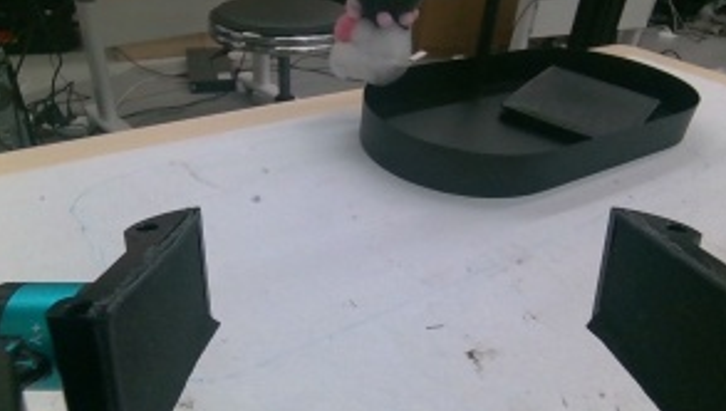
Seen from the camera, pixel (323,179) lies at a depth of 0.337 m.
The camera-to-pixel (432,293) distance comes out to 0.254 m.
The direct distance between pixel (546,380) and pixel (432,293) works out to 0.064 m.
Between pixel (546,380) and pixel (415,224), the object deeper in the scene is pixel (415,224).
